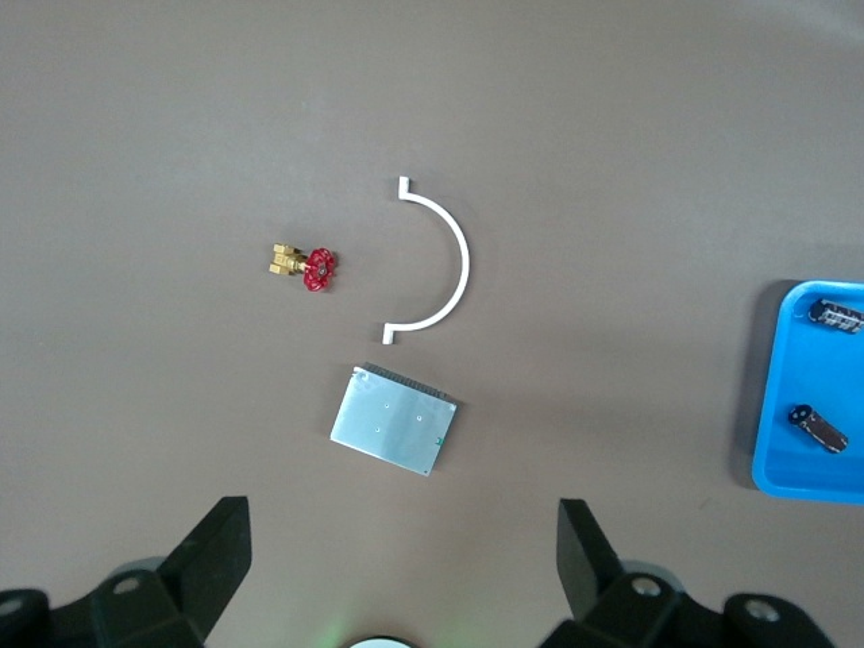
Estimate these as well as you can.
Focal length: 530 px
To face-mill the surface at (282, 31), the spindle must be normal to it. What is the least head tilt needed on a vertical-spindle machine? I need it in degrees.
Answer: 0°
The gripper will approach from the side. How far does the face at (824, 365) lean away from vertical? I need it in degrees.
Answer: 89°
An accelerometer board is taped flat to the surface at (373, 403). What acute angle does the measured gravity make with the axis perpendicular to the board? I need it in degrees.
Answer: 0°
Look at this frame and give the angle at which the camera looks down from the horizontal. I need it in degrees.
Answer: 81°
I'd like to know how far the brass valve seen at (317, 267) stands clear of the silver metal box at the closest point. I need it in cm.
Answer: 10.1 cm
